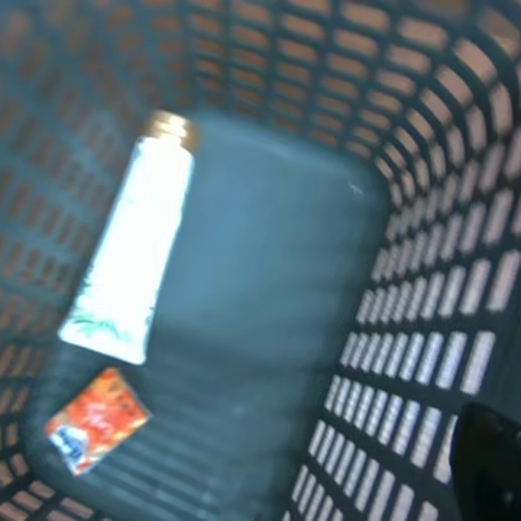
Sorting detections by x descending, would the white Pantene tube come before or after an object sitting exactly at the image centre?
after

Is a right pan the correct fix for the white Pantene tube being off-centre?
no

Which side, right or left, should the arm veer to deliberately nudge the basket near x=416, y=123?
right

